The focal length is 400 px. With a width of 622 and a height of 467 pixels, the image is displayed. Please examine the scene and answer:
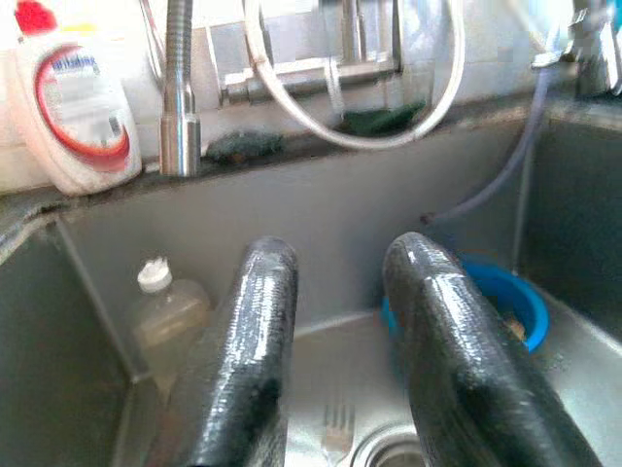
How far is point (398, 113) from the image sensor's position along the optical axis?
383 mm

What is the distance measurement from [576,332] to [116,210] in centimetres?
49.3

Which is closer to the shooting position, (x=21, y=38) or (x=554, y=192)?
(x=21, y=38)

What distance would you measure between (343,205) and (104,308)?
0.883 feet

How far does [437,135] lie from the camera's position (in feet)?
1.346

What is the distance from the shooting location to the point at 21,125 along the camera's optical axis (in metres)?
0.325

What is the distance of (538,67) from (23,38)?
40.0cm

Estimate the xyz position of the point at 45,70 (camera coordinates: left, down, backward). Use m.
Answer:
(0.221, -0.132, -0.313)

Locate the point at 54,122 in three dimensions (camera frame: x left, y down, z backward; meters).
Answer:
(0.221, -0.093, -0.325)

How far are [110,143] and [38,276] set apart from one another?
130mm

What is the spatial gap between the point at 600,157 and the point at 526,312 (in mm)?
168

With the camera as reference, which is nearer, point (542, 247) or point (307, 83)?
point (307, 83)

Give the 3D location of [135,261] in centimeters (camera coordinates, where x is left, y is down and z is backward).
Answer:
(17.6, 3.0, -37.9)

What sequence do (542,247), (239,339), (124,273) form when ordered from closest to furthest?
(239,339), (124,273), (542,247)

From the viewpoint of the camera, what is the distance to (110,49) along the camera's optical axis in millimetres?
369

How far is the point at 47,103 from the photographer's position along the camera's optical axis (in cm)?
31.9

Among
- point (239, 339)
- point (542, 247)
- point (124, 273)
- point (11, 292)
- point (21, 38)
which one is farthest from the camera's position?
point (542, 247)

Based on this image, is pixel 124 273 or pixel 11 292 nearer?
pixel 11 292

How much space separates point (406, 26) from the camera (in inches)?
15.96

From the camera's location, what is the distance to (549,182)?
0.422 m

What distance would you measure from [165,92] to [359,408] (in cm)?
32.2

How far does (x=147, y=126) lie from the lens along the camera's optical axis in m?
0.400

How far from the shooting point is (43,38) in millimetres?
314
